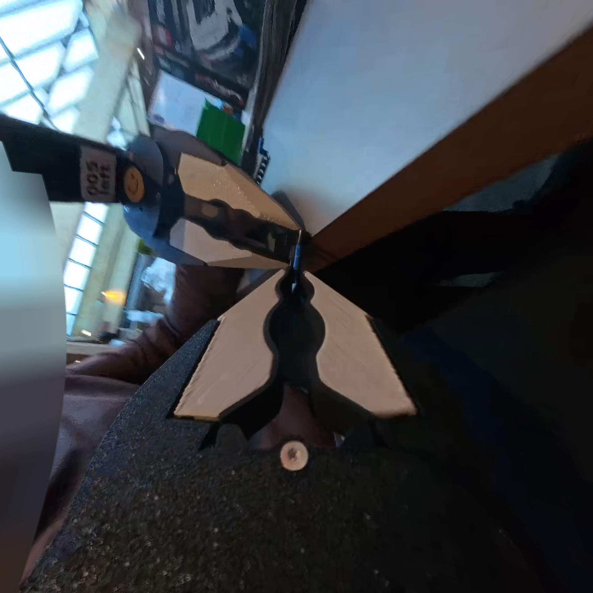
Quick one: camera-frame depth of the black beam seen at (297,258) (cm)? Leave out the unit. 14.4
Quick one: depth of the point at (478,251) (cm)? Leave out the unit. 15.6
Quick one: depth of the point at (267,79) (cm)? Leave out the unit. 34.7
